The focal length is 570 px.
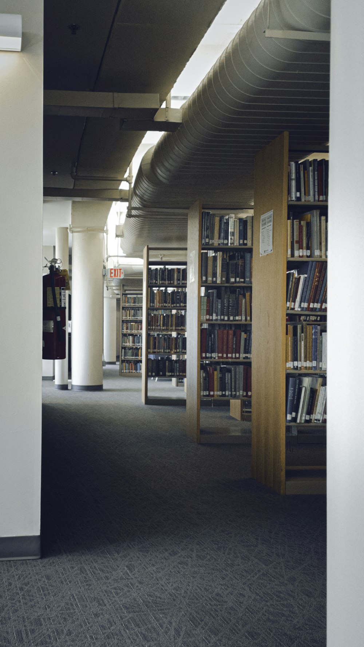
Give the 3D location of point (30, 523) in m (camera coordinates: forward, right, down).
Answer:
(2.82, -0.75, 0.99)

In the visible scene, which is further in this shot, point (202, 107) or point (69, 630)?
point (202, 107)

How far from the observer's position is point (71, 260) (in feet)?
55.9

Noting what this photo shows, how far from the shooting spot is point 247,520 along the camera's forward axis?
340cm

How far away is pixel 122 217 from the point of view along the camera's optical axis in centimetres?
1318

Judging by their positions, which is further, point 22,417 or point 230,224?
point 230,224

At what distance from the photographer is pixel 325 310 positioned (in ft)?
13.6

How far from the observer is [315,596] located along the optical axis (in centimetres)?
242

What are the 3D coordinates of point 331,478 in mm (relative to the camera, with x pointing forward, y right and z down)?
(1250, 329, 341)

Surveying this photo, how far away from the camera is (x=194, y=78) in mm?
6582

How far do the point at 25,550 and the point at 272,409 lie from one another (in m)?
2.03

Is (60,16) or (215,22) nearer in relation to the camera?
(60,16)

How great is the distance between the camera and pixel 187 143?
4.62 m

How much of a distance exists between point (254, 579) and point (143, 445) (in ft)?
10.4

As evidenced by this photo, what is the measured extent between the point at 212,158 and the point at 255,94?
1504 mm

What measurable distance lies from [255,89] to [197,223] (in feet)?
7.79

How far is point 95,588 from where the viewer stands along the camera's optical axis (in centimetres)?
250

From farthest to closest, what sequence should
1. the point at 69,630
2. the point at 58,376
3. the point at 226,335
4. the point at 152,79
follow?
the point at 58,376, the point at 226,335, the point at 152,79, the point at 69,630

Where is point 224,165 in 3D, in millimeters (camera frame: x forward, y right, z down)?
(5262, 389, -1467)

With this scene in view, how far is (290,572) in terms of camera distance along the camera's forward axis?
2664 mm

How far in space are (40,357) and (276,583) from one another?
156 cm

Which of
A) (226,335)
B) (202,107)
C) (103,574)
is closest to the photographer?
(103,574)

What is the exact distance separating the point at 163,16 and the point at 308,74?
4.33 feet
